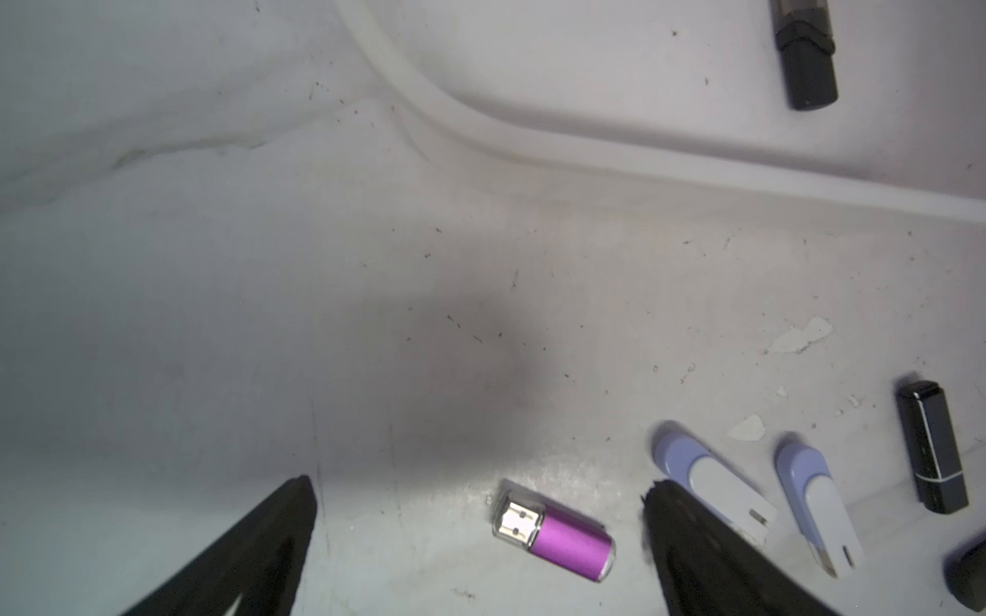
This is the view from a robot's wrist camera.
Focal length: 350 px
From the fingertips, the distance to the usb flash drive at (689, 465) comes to 0.10 meters.
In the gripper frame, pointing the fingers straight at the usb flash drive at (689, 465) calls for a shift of 0.08 meters to the right and 0.03 meters down.
